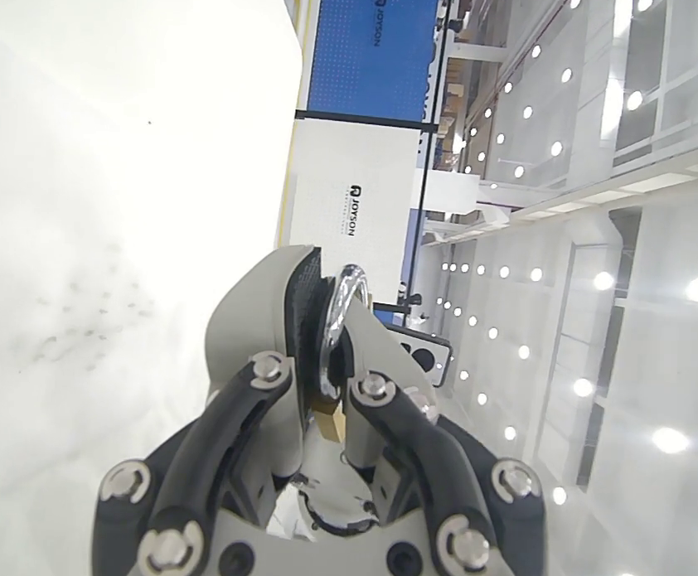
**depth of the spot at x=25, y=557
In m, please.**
Roughly 0.206 m.

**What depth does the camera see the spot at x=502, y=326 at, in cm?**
Roughly 687.6 cm.

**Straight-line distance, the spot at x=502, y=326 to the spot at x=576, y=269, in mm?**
Roughly 1647 mm.

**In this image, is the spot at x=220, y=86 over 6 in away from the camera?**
Yep.

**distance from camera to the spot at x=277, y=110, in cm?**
Roughly 54.0 cm.

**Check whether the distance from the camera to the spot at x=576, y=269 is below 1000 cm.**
Yep.

